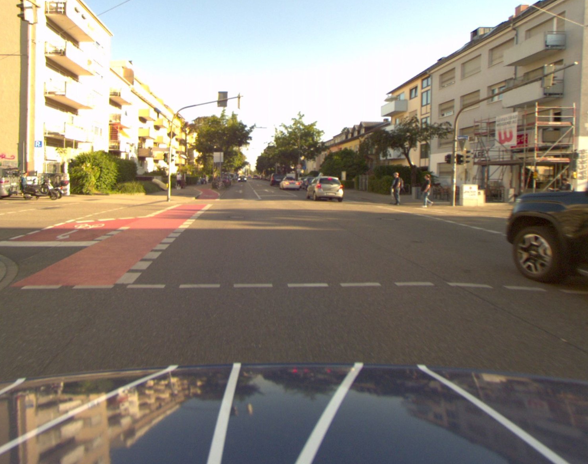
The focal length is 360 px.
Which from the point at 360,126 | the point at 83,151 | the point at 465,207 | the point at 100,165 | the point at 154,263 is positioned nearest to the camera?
the point at 154,263

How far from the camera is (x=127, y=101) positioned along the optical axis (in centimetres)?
3564

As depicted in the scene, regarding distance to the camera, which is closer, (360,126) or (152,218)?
(152,218)

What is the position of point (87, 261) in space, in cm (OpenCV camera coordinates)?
(-389, 57, 631)

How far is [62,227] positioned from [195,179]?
3983cm

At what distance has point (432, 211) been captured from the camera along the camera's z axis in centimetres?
1756

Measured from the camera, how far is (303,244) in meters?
8.13

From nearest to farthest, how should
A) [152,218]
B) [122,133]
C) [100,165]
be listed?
[152,218] → [100,165] → [122,133]

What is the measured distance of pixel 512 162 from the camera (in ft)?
78.6

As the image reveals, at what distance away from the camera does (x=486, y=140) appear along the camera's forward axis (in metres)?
29.8

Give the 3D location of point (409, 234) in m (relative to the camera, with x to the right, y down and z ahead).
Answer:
(2.92, 0.01, 10.23)

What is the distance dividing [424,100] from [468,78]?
8.21 m

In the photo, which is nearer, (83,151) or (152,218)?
(152,218)

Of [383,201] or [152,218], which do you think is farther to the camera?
[383,201]

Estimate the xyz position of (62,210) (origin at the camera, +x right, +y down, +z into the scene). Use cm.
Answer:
(-991, -83, 1396)

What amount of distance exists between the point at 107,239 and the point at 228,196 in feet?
65.3

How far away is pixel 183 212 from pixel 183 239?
6481 millimetres

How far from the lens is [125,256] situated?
6.73 m

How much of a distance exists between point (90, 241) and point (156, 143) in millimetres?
50788

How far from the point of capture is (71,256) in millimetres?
6669

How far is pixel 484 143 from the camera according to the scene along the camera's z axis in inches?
1030

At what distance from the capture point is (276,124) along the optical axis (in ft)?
178

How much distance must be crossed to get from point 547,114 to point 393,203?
1158 centimetres
